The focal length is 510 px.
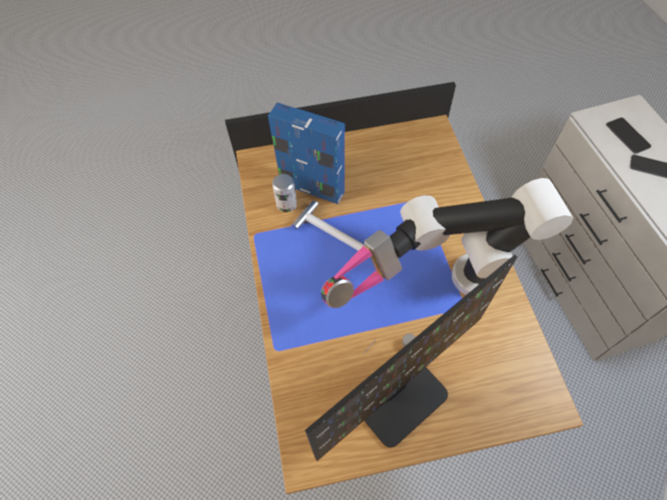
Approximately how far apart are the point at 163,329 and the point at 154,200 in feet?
2.436

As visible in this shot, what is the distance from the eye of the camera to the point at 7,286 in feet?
7.975

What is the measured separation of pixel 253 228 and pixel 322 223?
0.219 metres

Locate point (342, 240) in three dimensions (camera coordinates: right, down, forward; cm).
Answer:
(2.7, -2.9, 155.7)

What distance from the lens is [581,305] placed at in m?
2.155

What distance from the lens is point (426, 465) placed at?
1989 millimetres

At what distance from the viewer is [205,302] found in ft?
7.760

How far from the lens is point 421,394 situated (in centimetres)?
132.2

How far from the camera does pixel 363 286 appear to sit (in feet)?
4.480

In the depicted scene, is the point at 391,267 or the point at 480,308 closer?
the point at 480,308

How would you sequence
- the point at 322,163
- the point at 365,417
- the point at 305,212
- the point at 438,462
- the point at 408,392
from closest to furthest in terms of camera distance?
the point at 365,417 → the point at 408,392 → the point at 322,163 → the point at 305,212 → the point at 438,462

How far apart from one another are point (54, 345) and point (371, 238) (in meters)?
1.716

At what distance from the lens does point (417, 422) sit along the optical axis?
1.287 meters

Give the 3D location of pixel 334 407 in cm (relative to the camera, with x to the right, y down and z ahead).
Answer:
(0.2, 27.3, 87.6)

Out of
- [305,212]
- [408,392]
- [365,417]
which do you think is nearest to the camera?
[365,417]

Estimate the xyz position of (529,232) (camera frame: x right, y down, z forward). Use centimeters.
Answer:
(47.4, -4.3, 123.0)

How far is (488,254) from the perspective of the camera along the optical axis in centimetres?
130.5

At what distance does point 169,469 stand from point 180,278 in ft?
2.789

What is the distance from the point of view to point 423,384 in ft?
4.379

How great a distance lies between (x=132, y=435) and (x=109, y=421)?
0.123m

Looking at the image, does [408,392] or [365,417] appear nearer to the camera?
[365,417]

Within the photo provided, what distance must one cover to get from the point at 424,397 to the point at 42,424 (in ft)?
5.497

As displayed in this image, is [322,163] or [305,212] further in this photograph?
[305,212]
